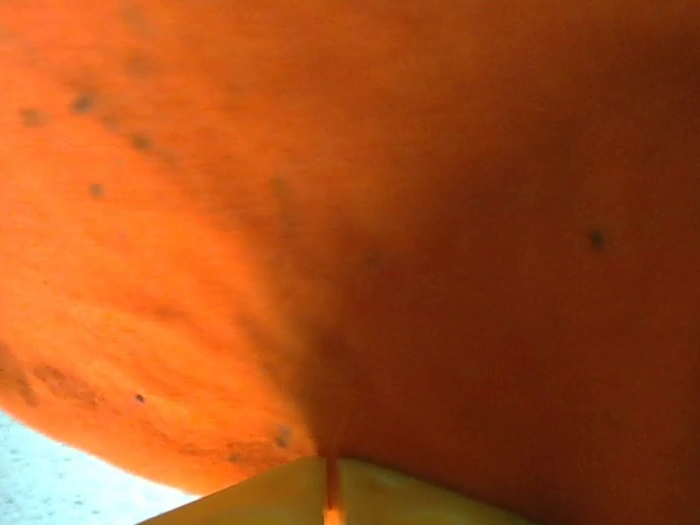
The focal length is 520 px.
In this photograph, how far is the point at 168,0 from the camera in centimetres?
7.1

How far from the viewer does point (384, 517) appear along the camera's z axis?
68mm

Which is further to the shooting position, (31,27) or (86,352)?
(86,352)

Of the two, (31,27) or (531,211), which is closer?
(531,211)

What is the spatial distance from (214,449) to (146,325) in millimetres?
31

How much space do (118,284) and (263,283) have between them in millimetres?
37

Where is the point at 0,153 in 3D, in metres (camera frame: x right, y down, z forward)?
(-0.072, -0.022, 0.104)

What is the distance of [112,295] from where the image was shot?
103 mm

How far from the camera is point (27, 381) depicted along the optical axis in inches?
5.44

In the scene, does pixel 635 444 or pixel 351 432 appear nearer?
pixel 635 444

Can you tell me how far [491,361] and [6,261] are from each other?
11.2cm

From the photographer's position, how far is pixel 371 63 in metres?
0.063

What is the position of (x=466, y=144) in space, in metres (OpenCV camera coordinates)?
(0.013, -0.013, 0.061)

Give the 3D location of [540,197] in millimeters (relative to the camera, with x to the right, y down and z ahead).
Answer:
(21, -7, 59)

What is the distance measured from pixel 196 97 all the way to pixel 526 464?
70mm

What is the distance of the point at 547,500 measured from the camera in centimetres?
7.1

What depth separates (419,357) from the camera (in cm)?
7.5

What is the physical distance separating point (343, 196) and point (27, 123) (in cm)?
6.8

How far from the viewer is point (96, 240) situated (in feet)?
0.329

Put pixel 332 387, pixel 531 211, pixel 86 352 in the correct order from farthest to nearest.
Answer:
pixel 86 352 > pixel 332 387 > pixel 531 211

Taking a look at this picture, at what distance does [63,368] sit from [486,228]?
111mm

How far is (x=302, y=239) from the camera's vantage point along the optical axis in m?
0.077

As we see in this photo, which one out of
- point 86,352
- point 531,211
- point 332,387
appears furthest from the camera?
point 86,352
